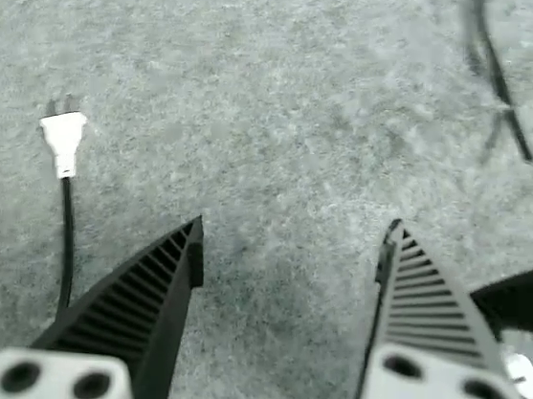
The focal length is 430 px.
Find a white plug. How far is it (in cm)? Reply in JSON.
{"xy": [64, 126], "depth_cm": 26.5}
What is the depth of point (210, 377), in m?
0.21
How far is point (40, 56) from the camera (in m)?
0.29
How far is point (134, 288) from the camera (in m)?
0.10
